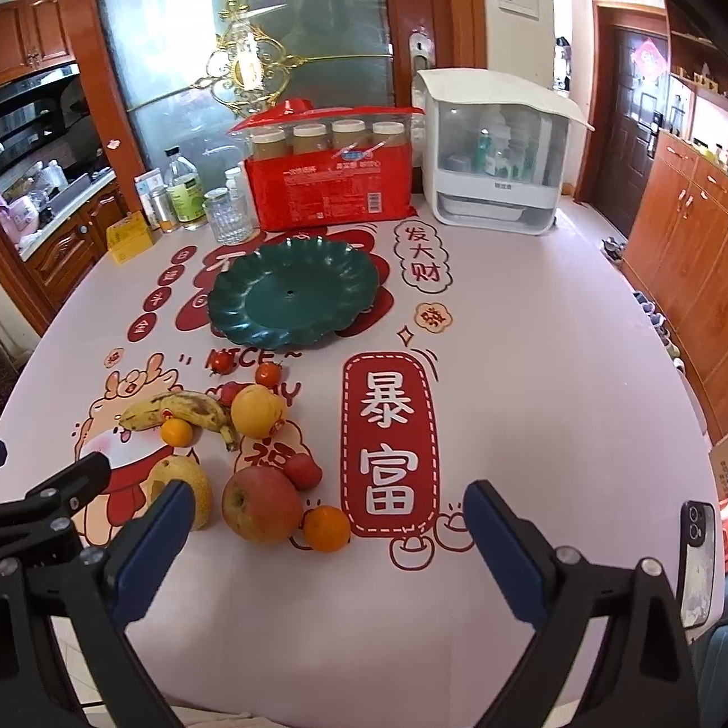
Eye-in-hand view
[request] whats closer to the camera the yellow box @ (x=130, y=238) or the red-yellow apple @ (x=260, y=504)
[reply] The red-yellow apple
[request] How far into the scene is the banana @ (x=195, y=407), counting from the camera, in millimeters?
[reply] Roughly 340 mm
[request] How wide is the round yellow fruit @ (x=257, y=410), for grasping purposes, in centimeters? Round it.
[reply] Roughly 5 cm
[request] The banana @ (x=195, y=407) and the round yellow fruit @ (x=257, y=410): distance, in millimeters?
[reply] Roughly 80 mm
